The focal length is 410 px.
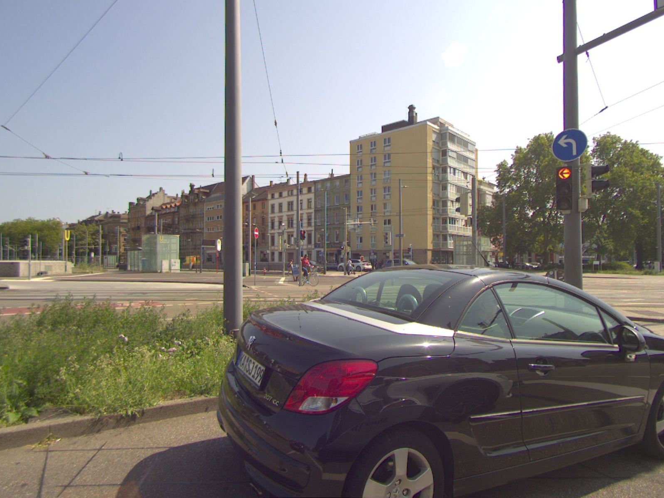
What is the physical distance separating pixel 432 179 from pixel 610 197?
2865 cm

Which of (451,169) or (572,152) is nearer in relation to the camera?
(572,152)

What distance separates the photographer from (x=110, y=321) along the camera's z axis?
6156mm

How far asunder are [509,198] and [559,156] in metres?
59.6

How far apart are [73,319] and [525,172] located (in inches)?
2689

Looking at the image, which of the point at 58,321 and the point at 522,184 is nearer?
the point at 58,321

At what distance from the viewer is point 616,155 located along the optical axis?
60.2 m

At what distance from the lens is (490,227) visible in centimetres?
6338

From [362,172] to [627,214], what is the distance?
39686 millimetres

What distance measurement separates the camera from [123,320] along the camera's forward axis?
6029 mm

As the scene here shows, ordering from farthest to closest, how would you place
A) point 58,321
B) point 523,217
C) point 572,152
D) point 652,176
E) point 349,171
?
point 349,171 > point 523,217 > point 652,176 > point 572,152 > point 58,321

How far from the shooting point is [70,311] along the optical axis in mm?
5920

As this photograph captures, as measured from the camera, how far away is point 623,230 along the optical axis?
2346 inches

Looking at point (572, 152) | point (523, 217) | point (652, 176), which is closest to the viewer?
point (572, 152)

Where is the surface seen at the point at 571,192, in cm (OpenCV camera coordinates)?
(462, -104, 809)

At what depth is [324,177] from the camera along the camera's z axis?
262ft

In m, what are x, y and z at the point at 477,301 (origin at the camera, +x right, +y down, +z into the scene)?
(1.04, 0.36, 2.95)

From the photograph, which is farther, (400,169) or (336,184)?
(336,184)

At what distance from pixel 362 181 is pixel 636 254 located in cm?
4603

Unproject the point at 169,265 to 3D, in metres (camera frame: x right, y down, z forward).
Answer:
(-18.57, 1.83, 45.82)

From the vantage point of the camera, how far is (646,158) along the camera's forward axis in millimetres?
69112

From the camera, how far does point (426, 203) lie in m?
66.1

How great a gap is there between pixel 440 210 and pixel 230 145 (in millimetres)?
66077
